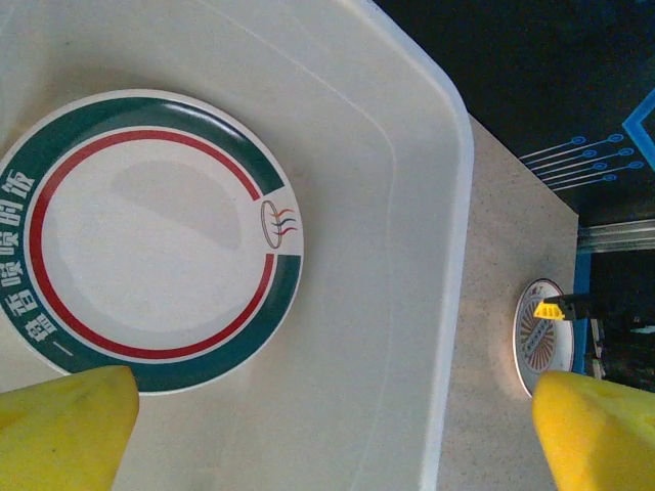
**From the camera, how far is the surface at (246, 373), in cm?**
30.1 centimetres

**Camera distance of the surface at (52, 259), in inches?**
8.4 inches

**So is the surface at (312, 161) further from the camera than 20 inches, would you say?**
no

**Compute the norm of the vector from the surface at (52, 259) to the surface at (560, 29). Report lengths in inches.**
19.5 inches

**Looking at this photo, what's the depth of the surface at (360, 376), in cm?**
22.8 centimetres

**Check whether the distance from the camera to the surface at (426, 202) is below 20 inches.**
yes

